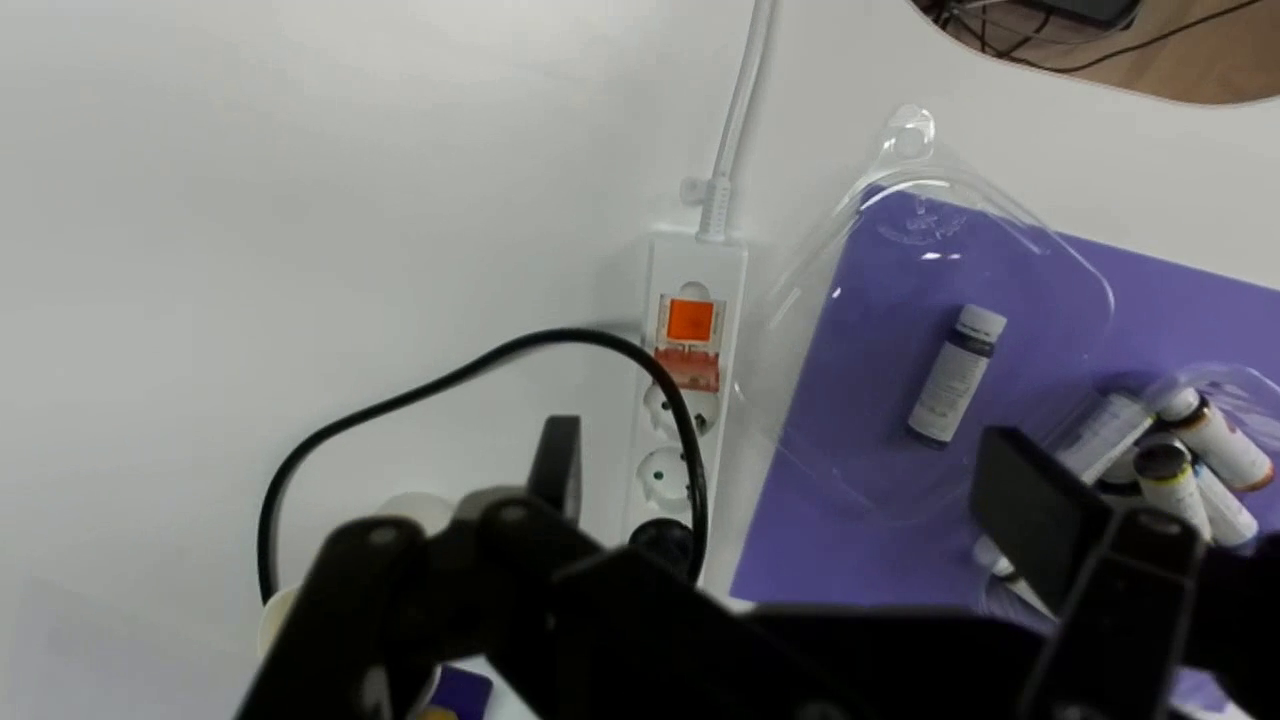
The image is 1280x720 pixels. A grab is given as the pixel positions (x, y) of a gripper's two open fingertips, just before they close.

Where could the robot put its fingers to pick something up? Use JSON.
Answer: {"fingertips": [[908, 369], [982, 387]]}

